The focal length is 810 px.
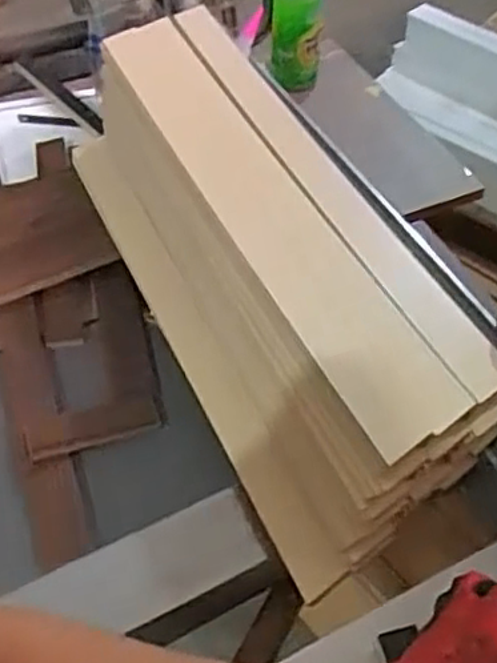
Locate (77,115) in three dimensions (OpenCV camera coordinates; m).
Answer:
(-0.224, -0.284, 1.044)

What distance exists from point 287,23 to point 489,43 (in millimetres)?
1100

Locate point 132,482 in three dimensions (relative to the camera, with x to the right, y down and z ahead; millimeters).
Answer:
(-102, 131, 738)

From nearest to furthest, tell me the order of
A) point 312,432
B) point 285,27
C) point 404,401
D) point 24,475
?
point 404,401 → point 312,432 → point 24,475 → point 285,27

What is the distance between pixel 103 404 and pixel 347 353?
0.276 m

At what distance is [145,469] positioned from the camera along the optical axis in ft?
2.429

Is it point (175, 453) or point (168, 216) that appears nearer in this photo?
point (175, 453)

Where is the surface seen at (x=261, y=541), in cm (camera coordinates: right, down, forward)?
(1.1, 16.2, 65.7)

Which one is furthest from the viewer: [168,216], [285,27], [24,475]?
[285,27]

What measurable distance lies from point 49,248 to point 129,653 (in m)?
0.538

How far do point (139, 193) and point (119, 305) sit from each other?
0.131 m

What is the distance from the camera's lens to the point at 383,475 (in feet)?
1.817

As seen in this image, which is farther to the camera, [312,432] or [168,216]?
[168,216]

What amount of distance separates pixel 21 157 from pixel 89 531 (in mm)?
494

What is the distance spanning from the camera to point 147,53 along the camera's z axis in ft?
3.030

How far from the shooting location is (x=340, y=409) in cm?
58.5

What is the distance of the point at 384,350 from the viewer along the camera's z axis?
0.581 metres

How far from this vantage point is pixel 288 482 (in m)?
0.633

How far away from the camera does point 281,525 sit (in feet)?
2.092

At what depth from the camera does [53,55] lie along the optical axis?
3.831 ft

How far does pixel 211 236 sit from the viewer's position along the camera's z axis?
764 millimetres

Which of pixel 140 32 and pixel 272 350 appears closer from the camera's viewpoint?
pixel 272 350

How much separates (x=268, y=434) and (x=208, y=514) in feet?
0.262
